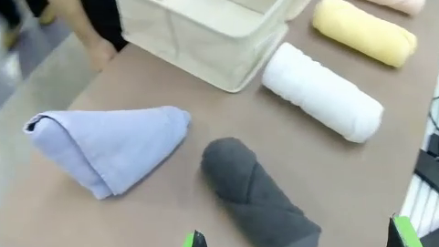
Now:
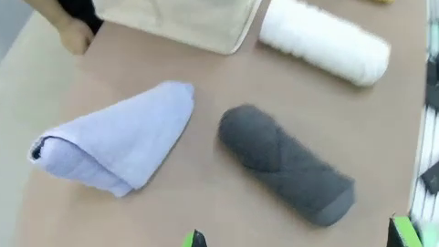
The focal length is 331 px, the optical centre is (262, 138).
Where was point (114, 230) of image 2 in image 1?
[88, 226]
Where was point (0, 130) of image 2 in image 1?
[18, 127]
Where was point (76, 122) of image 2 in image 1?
[73, 113]
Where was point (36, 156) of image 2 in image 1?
[30, 128]
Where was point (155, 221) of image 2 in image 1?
[127, 227]
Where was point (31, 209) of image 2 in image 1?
[21, 189]
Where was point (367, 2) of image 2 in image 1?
[375, 66]
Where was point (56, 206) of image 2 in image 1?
[43, 192]
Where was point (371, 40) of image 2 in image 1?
[367, 99]
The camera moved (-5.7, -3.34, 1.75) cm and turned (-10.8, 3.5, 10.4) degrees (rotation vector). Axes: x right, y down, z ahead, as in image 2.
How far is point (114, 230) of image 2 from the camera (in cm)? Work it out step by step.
In image 1: (88, 226)
Lens distortion: too large to triangulate
Depth: about 43.3 cm
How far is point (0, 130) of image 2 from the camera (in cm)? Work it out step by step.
In image 1: (18, 127)
Lens distortion: too large to triangulate
Depth: about 124.3 cm
